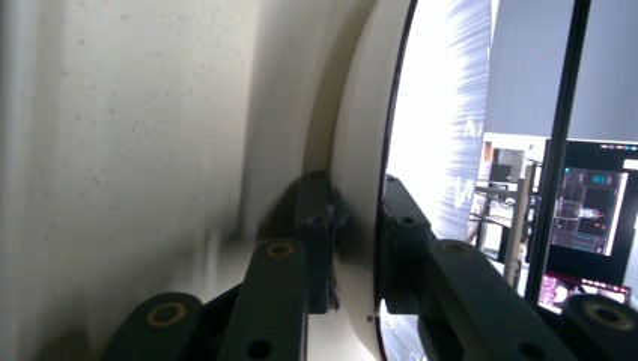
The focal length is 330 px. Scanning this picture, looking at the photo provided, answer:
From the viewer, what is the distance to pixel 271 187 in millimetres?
96

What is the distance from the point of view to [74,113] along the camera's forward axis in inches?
2.03

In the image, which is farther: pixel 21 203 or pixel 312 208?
pixel 312 208

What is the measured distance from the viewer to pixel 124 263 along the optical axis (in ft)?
0.205

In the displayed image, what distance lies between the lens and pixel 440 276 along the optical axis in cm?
6.2

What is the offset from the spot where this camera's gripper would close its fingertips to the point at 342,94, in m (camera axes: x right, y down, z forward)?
(0.000, -0.038, 0.006)

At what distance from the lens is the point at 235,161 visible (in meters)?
0.083

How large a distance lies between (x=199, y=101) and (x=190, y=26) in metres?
0.015

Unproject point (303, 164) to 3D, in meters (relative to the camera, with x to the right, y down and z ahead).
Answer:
(-0.005, -0.005, 0.102)

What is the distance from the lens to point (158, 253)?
68 millimetres

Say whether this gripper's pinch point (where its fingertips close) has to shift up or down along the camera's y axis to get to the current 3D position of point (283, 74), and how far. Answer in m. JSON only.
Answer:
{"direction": "up", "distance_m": 0.037}

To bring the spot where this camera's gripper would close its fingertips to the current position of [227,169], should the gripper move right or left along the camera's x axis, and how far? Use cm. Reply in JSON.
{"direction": "left", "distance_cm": 3.1}

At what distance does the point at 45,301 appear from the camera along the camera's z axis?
5.2cm

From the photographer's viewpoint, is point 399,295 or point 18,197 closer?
point 18,197

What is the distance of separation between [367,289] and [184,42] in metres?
0.069

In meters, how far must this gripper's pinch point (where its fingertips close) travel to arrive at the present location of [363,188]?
0.034

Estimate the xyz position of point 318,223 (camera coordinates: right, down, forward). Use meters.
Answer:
(0.000, 0.010, 0.073)

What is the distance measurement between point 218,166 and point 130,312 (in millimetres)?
35

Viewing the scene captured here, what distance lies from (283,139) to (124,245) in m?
0.051

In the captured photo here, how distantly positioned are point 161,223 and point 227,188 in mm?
19

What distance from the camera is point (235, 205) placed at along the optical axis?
0.085 m

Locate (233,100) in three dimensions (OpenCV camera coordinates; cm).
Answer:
(-2.0, -1.9, 7.9)

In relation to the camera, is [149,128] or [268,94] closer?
[149,128]

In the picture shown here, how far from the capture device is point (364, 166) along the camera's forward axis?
79 millimetres

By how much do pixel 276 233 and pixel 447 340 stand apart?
0.165ft
